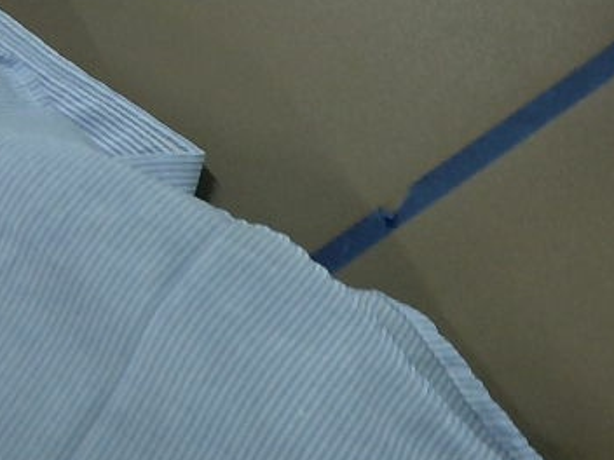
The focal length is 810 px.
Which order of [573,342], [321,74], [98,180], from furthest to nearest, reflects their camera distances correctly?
[321,74], [98,180], [573,342]

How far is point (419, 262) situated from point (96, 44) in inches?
6.18

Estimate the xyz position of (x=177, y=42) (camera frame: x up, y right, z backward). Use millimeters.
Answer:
(72, -49, -307)

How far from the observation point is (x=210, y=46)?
0.992 ft

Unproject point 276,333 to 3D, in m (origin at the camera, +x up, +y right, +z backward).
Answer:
(-0.031, -0.009, -0.241)

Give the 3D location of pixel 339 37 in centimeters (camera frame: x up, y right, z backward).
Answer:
(6.9, 1.2, -28.7)

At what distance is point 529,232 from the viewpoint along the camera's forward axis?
250mm

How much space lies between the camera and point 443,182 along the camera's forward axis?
0.262m

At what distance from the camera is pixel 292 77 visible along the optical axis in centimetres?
28.9

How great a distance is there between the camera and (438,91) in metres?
0.270

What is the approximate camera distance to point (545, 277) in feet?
0.803

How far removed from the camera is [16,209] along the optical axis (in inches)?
10.38

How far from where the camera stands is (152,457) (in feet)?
0.794

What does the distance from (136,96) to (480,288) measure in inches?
5.83

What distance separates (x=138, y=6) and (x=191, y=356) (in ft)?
0.488

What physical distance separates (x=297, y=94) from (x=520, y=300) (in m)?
0.106

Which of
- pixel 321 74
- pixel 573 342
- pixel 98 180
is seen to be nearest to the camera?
pixel 573 342

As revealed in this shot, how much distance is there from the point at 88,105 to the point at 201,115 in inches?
1.62

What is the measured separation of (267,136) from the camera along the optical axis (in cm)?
28.6

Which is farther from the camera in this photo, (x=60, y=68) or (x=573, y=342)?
(x=60, y=68)

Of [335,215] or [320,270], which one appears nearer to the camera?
[320,270]

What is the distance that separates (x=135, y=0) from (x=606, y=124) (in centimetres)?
18.5

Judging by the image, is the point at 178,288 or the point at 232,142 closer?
the point at 178,288
